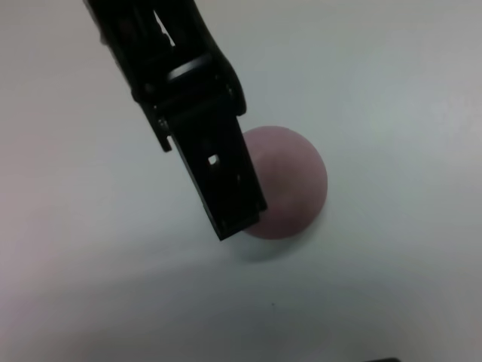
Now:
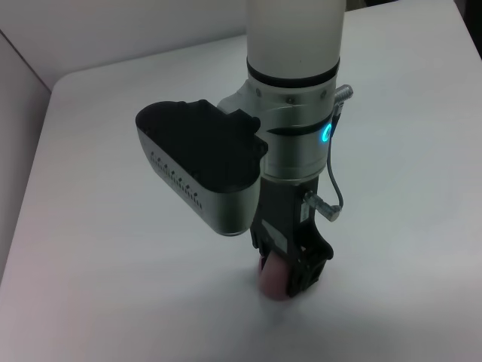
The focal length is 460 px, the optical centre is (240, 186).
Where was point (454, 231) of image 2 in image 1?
out of view
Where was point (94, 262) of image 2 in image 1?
[0, 214]
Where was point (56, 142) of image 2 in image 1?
out of view
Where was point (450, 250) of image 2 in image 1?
out of view
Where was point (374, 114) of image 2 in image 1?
out of view
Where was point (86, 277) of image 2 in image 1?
out of view
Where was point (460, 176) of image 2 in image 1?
out of view
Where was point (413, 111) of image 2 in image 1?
out of view
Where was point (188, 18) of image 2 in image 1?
out of view
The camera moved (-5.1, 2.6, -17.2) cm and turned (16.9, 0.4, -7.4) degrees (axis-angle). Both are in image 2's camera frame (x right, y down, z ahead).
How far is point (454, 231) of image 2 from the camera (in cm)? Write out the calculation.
Match in image 1: out of view, so can't triangulate
Estimated depth ≈ 50.7 cm
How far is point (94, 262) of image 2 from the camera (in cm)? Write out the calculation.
Match in image 1: (0, 214)
Lens distortion: small
Corrected for the turn = (0, 214) rotated by (-16.9, -0.4, 7.4) degrees = (-28, 322)
Parallax in x = -28 - 94 = -122 px
Pixels from centre = -28 - 240 = -268 px
Depth = (focal length × move right - pixels from centre × move ahead) / parallax = (460 × (-5.1) - (-268) × (-17.2)) / (-122) = (-2346 - 4609.6) / (-122) = -6955.6 / (-122) = 57.0 cm
